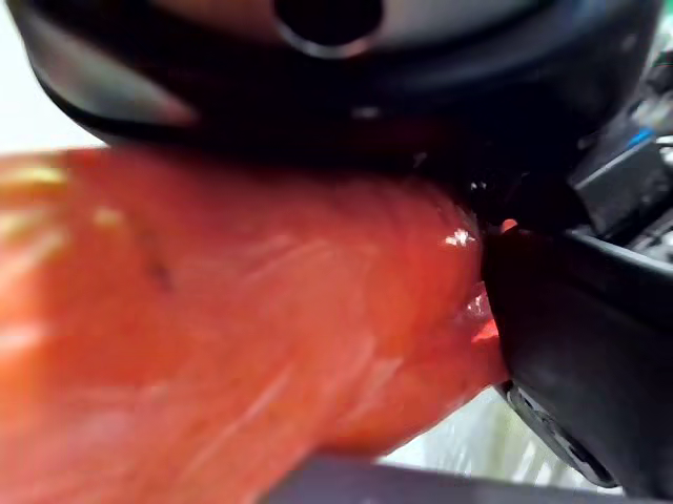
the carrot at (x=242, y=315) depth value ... 49 millimeters.
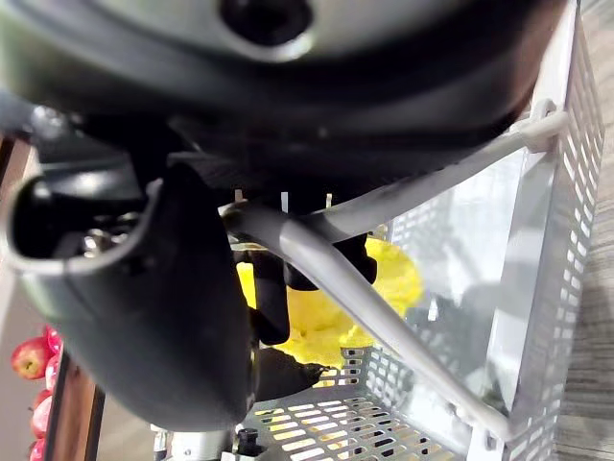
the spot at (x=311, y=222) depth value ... 83 millimeters.
